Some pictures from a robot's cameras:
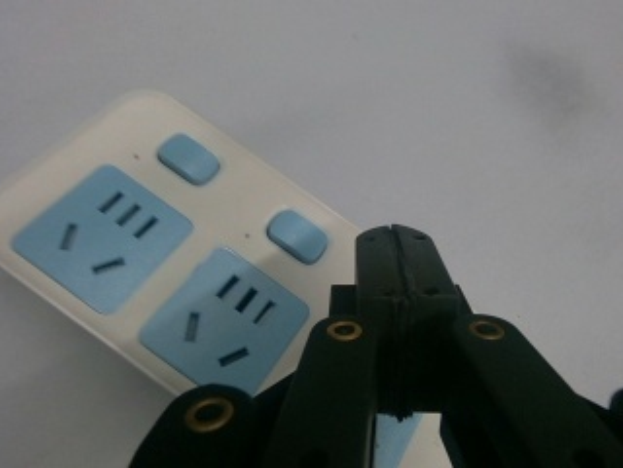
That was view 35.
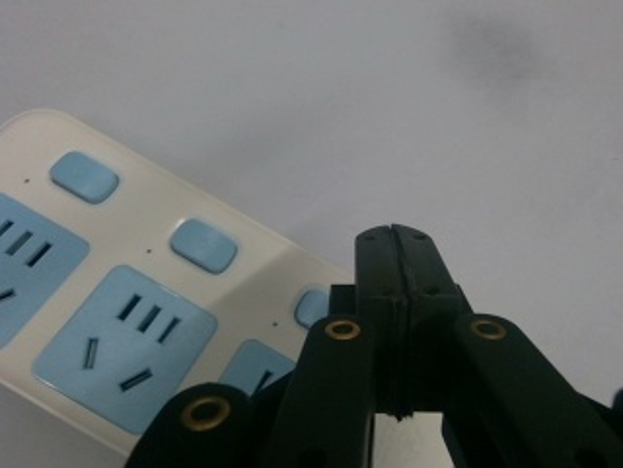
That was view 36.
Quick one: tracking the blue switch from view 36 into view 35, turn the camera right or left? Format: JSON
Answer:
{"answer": "right"}
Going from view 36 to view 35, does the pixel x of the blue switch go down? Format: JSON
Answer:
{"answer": "no"}
